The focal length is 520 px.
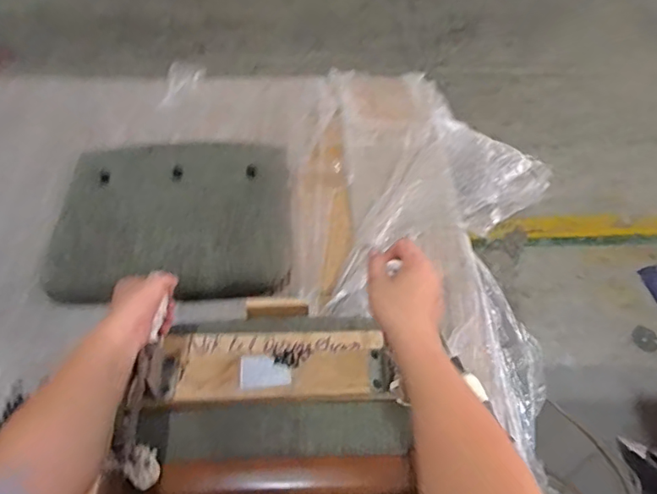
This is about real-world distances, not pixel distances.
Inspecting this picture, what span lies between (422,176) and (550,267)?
1042 millimetres

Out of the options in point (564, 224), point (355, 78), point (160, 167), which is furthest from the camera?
point (564, 224)

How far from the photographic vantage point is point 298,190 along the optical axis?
1.10 metres

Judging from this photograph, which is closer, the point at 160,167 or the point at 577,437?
the point at 160,167

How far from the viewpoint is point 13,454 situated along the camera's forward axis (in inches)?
17.34

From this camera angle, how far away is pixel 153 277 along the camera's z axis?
69.9cm

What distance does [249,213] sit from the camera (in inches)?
39.69

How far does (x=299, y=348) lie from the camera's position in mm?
766

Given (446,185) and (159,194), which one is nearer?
(159,194)

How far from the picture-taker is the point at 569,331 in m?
1.76

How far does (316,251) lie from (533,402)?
472mm

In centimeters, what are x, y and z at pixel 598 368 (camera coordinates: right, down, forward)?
(86.3, 38.8, 164.4)

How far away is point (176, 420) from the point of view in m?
0.71

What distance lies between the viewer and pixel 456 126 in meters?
1.27

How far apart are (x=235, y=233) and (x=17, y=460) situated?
1.878 ft

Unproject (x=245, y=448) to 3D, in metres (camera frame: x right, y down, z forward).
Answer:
(-0.112, 0.273, 0.700)

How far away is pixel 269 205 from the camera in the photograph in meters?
1.04

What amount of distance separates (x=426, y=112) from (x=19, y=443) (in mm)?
1126

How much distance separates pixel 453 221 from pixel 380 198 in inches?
6.39

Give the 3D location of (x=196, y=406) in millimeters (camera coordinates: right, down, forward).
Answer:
(-183, 221, 721)

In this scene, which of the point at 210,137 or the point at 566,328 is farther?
the point at 566,328

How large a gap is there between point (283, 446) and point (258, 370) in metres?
0.11

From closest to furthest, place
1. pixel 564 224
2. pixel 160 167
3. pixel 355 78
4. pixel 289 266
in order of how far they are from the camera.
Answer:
1. pixel 289 266
2. pixel 160 167
3. pixel 355 78
4. pixel 564 224
